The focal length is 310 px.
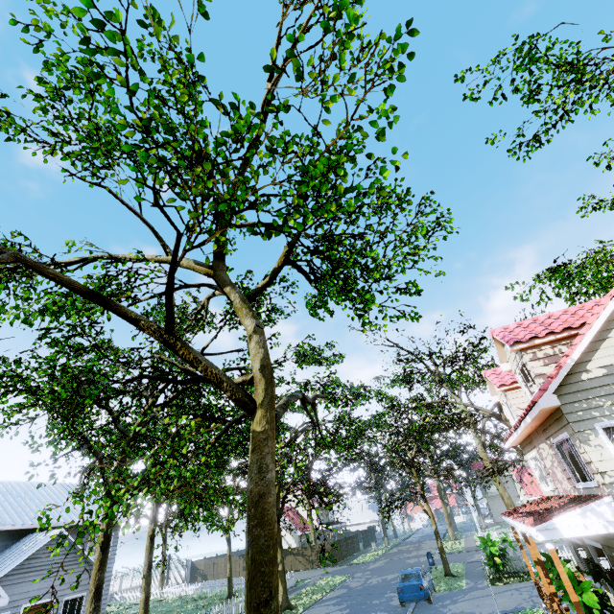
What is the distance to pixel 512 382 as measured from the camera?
558 inches

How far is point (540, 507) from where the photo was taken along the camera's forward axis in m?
10.7

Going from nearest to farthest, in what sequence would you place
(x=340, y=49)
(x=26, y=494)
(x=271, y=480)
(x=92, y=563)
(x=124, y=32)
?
1. (x=124, y=32)
2. (x=271, y=480)
3. (x=340, y=49)
4. (x=92, y=563)
5. (x=26, y=494)

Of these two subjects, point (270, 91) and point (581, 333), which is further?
point (581, 333)

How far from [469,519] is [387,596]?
67.7m

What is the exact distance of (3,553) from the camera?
17609mm

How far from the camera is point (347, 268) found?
7949 millimetres

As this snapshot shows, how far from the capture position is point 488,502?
52375 millimetres

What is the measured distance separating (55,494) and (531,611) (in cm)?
3071

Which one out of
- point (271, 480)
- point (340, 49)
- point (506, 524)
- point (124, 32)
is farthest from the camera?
point (506, 524)

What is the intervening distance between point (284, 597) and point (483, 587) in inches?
481

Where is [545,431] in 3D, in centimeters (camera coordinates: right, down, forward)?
(834, 434, 1073)

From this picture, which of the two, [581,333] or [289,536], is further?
[289,536]

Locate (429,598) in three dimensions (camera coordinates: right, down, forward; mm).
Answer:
(6655, 15842, 16703)

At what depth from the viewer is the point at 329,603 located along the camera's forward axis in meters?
20.2

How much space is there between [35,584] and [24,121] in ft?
75.8

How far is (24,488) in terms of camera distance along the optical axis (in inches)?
897

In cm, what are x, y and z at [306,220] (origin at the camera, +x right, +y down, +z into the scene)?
(-1, -105, 371)

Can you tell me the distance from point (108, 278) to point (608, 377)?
13737 mm

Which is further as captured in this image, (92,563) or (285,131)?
(92,563)

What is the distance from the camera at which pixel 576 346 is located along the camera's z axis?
30.1 feet

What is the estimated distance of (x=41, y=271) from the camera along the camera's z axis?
4.88 metres

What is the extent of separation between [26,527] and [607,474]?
28.7 meters
